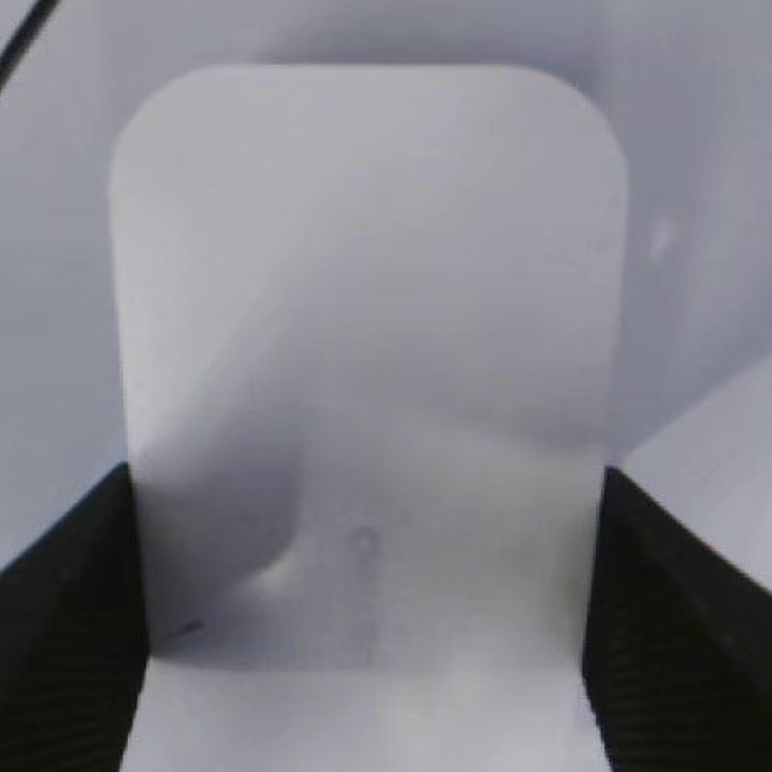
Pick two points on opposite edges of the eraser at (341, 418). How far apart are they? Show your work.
Real size ≈ 6.1 cm
Edges: (127, 418), (605, 418)
Apparent size = 605 - 127 = 478 px
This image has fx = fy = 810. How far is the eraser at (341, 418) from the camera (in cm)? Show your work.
Distance = focal length · real size / apparent size = 810 · 6.1 / 478 = 10.3 cm
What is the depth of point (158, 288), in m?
0.101
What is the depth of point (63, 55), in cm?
12.1
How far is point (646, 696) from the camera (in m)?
0.090
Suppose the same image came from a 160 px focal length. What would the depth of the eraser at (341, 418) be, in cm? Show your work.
Distance = focal length · real size / apparent size = 160 · 6.1 / 478 = 2.0 cm
